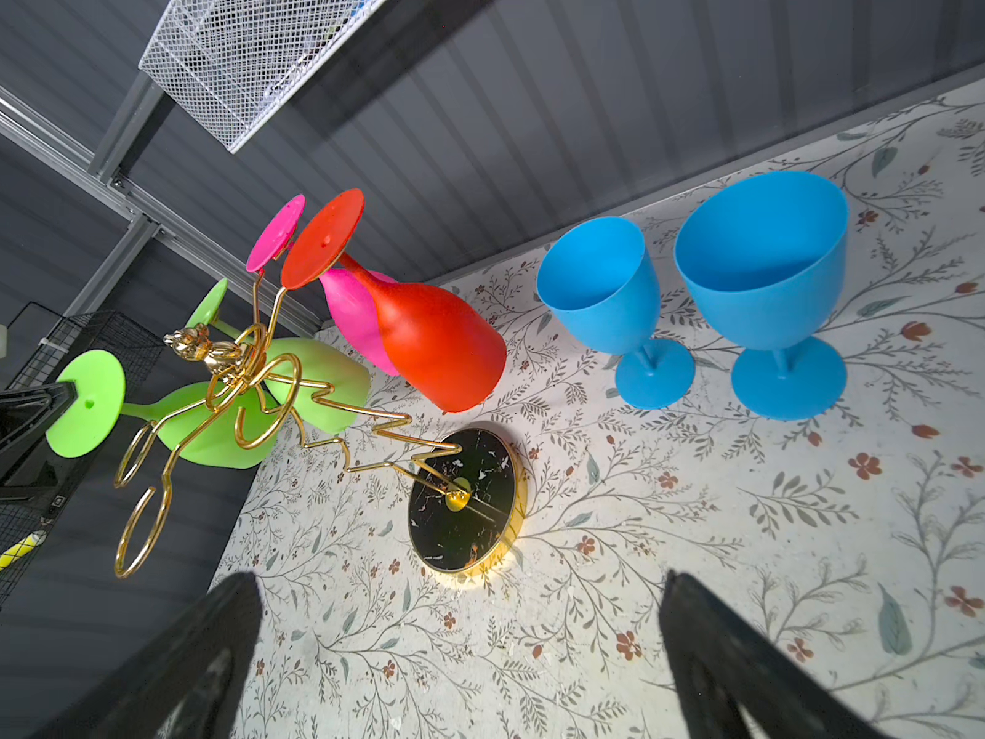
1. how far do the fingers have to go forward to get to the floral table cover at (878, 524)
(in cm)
13.1 cm.
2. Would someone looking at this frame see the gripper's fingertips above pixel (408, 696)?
Yes.
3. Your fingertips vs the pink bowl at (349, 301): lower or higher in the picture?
Lower.
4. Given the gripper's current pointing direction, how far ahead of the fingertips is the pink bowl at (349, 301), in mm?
304 mm.
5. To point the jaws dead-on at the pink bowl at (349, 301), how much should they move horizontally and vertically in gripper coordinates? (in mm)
Left 99 mm and down 39 mm.
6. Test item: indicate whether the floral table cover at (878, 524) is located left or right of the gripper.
Right.
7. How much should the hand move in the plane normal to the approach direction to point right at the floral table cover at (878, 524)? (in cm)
Right 27.5 cm and down 12.3 cm.
